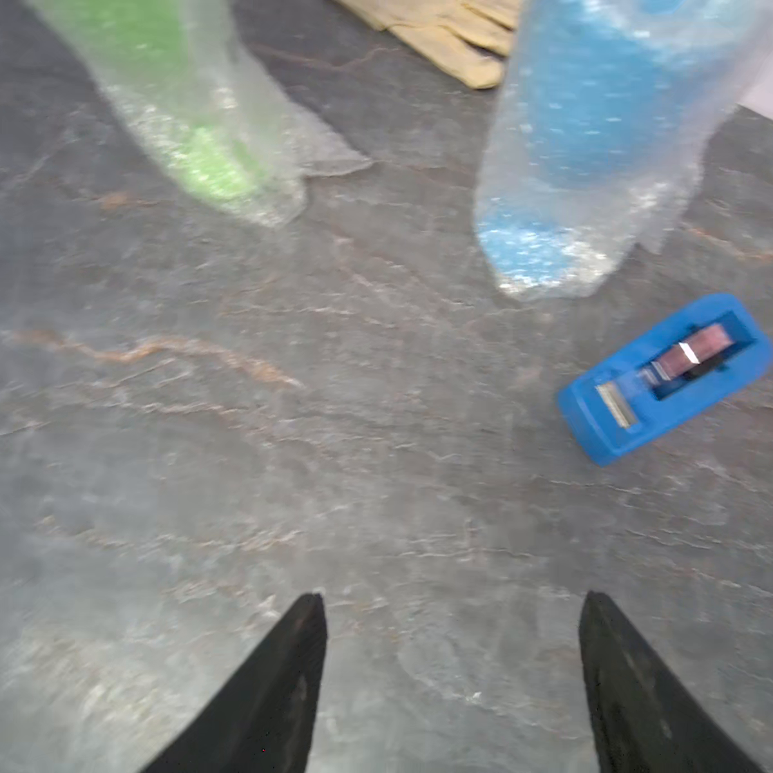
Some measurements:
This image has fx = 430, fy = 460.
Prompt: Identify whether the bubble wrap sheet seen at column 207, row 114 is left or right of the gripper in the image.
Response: Left, no doubt.

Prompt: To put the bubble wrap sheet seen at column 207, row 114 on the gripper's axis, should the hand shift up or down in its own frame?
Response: It's up in the gripper's frame.

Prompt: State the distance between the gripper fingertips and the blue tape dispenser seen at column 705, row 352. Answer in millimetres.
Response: I estimate 212 mm.

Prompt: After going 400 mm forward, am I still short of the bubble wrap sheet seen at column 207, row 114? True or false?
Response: false

